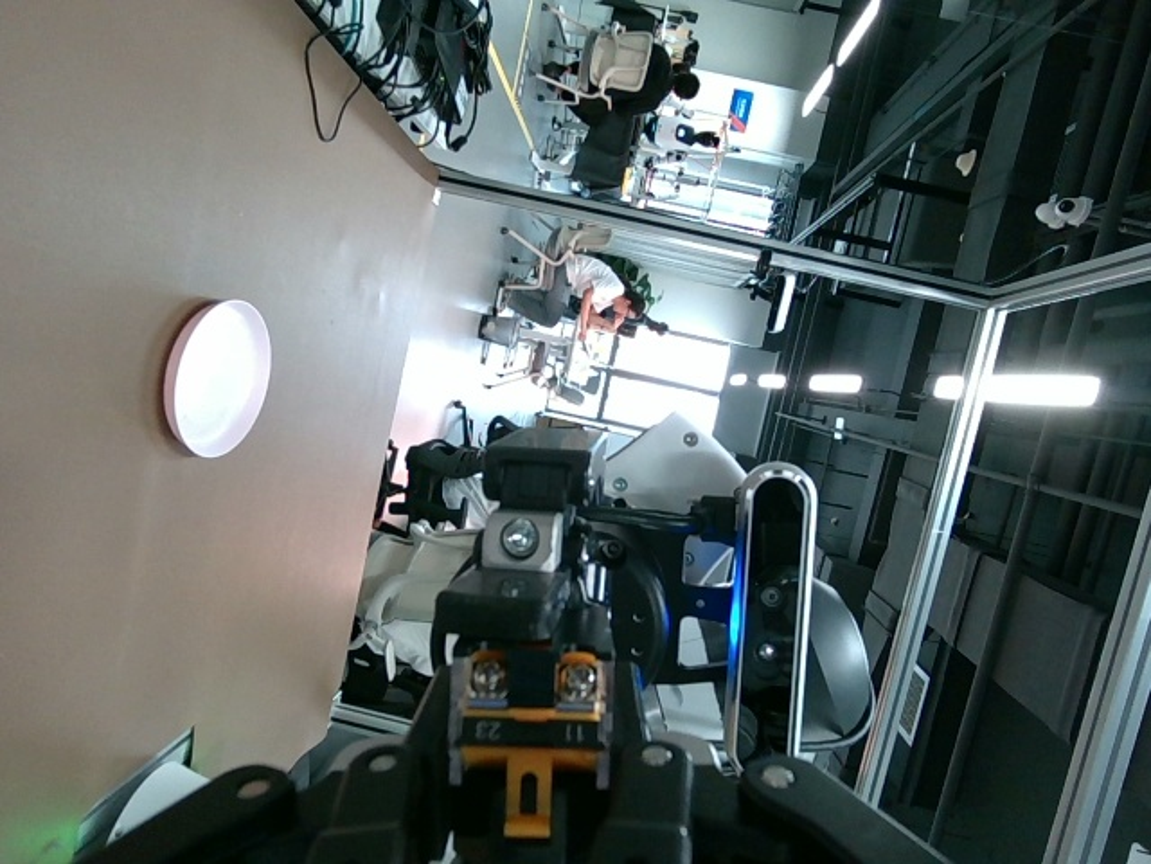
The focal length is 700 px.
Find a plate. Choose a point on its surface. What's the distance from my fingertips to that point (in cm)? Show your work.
Where the fingertips would meet: at (537, 703), depth ≈ 16.4 cm
Plate: at (218, 373), depth ≈ 82.0 cm
Ahead = object depth - fingertip depth = 82.0 - 16.4 = 65.6 cm
Right of the fingertips ≈ -41.8 cm
Down from the fingertips ≈ -14.1 cm
Straight-line distance = sqrt(ahead^2 + right^2 + down^2) = sqrt(65.6^2 + (-41.8)^2 + (-14.1)^2) = 79.1 cm
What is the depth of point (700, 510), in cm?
25.7
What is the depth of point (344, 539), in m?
1.398
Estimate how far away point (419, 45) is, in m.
1.110
